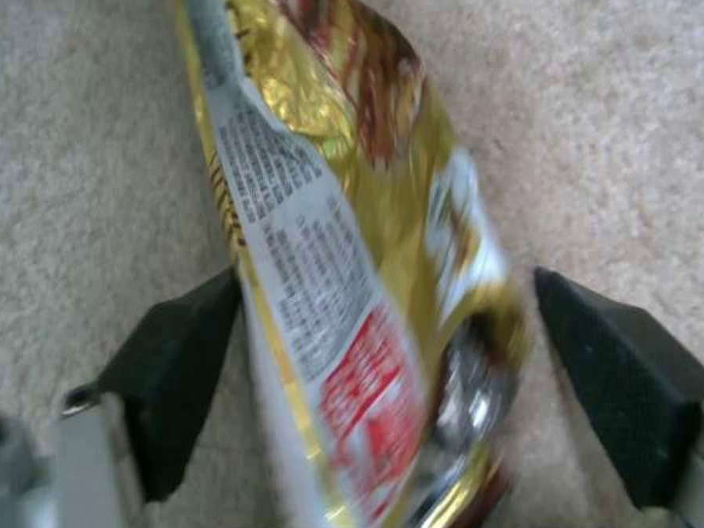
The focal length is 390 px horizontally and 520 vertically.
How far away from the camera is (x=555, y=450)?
117 mm

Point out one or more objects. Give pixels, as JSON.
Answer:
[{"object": "wrapper", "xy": [352, 246]}]

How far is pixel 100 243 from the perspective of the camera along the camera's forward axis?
140mm

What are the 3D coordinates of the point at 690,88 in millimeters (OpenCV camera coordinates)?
(130, -51, 146)

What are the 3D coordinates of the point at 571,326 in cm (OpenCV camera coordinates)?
(6.3, 1.3, 10.9)

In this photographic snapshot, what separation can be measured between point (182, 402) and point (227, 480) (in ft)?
0.128

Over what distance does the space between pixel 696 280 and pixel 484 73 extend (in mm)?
91

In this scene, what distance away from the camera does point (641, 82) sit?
14.9 centimetres

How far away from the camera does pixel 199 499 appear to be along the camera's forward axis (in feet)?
0.378

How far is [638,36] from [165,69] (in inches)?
7.67

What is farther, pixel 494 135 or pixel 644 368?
pixel 494 135

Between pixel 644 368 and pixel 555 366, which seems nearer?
pixel 644 368

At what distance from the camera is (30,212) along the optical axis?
5.71 inches

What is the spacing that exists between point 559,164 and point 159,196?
0.149 metres

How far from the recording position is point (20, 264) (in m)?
0.139

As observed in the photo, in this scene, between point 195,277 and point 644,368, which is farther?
point 195,277

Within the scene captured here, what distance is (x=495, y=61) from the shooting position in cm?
15.5

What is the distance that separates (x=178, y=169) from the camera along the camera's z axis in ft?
0.485
